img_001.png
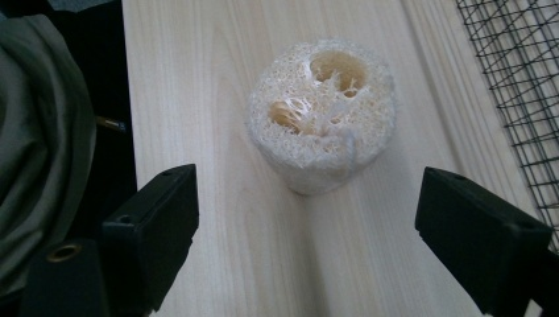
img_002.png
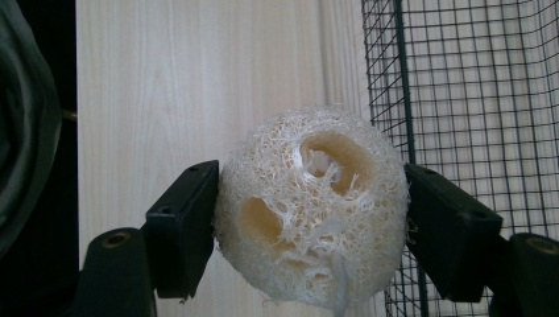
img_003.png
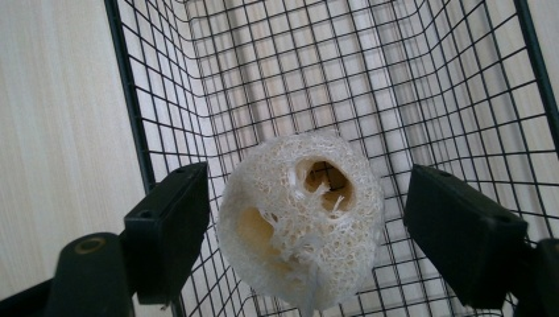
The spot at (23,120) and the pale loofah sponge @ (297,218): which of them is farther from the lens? Ranking the spot at (23,120) and the pale loofah sponge @ (297,218) by depth, the farther comes out as the spot at (23,120).
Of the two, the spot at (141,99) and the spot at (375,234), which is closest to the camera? In the comparison between the spot at (141,99) and the spot at (375,234), the closer to the camera is the spot at (375,234).
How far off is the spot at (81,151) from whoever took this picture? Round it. Judging by eye, the spot at (81,151) is 20 centimetres from the camera.
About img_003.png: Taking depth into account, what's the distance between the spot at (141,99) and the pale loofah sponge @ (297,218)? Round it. The real-world distance between the spot at (141,99) and the pale loofah sponge @ (297,218) is approximately 15 centimetres.
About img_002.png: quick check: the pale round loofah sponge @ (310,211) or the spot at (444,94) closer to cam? Between the pale round loofah sponge @ (310,211) and the spot at (444,94), the lens is nearest to the pale round loofah sponge @ (310,211).
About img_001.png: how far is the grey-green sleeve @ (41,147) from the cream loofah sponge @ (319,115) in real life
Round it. Between the cream loofah sponge @ (319,115) and the grey-green sleeve @ (41,147), the distance is 27 centimetres.
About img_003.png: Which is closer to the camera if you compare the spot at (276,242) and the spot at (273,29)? Comparing the spot at (276,242) with the spot at (273,29), the nearer to the camera is the spot at (276,242).
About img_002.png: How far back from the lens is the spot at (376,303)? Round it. Looking through the camera, the spot at (376,303) is about 23 centimetres away.
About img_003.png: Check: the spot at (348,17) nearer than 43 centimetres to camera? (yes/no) Yes
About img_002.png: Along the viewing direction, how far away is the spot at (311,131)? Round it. The spot at (311,131) has a depth from the camera of 8 centimetres.
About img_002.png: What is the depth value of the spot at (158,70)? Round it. Along the camera's viewing axis, the spot at (158,70) is 24 centimetres out.
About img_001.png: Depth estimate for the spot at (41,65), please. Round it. The spot at (41,65) is at a depth of 29 centimetres.
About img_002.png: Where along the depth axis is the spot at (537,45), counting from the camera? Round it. The estimated depth of the spot at (537,45) from the camera is 23 centimetres.
